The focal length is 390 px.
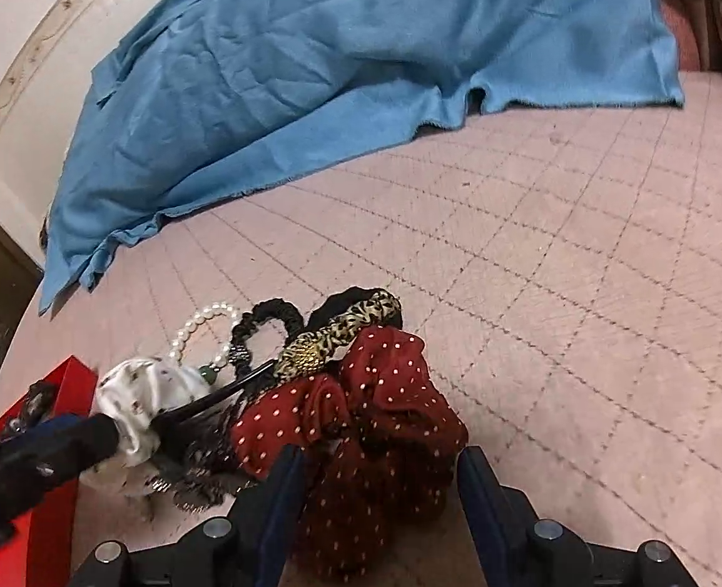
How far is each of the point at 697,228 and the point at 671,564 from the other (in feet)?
0.613

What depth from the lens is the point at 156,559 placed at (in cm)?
5.9

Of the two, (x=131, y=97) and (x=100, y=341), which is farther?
(x=131, y=97)

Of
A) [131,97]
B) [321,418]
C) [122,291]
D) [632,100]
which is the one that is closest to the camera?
[321,418]

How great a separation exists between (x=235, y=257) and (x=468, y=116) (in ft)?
0.808

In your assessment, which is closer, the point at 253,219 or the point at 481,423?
the point at 481,423

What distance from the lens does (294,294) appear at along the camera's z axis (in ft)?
0.788

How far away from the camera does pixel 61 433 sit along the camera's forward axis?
0.105 m

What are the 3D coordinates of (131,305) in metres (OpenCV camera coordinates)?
(-0.241, 0.004, 0.352)

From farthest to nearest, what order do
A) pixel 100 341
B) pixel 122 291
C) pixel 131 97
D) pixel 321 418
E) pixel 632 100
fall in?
pixel 131 97 > pixel 122 291 > pixel 100 341 > pixel 632 100 > pixel 321 418

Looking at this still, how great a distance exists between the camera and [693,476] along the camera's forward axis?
8.5 cm

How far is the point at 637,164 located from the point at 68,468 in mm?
346

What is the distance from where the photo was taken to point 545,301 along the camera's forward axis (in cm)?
16.4

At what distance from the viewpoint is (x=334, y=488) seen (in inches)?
4.42

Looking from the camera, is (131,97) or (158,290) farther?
(131,97)

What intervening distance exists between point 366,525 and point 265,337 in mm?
138

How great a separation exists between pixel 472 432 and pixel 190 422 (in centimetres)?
12.2

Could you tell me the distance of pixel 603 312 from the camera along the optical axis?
146 millimetres

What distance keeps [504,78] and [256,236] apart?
29.0 cm

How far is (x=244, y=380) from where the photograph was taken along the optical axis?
163 millimetres

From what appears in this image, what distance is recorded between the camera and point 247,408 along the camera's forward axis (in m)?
0.143

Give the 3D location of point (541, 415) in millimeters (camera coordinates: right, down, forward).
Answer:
(69, 45, 129)

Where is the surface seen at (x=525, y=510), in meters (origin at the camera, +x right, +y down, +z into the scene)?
(0.038, 0.049, 0.072)
